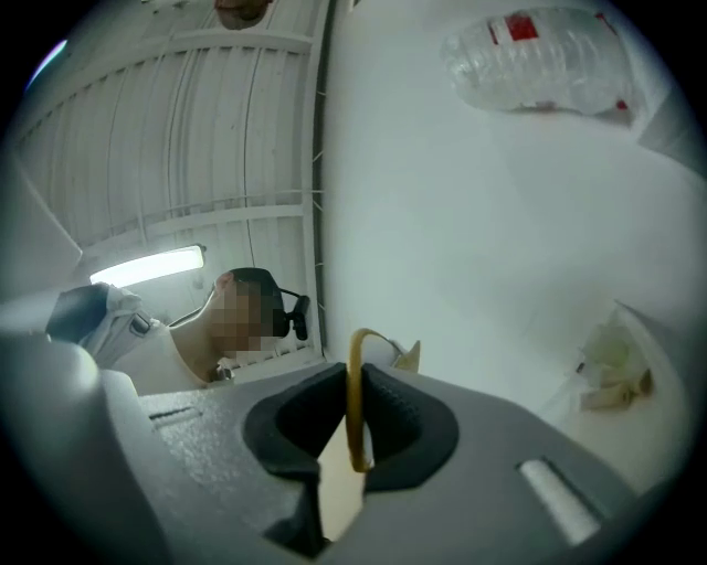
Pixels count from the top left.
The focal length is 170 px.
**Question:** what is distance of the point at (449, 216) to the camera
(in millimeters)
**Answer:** About 550 mm from the camera.

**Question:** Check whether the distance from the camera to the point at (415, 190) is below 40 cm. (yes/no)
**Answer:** No.

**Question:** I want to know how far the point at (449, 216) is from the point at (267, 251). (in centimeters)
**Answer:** I get 170.5 cm.

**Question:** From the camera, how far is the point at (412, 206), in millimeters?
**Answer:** 688 mm or so.

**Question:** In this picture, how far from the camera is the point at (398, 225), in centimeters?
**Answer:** Maybe 78.9 cm.

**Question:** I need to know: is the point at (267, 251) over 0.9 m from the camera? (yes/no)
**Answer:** Yes.

